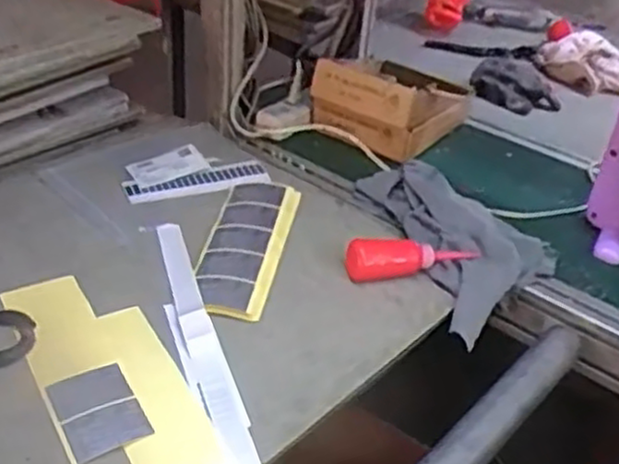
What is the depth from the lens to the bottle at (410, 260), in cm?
87.6
